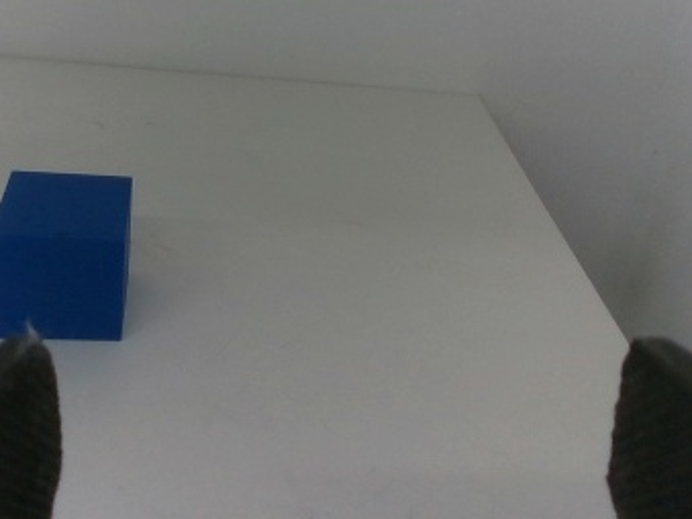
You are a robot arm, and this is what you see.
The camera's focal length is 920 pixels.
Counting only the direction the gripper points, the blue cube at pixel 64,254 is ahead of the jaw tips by 0.225 m.
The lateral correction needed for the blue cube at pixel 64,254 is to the left.
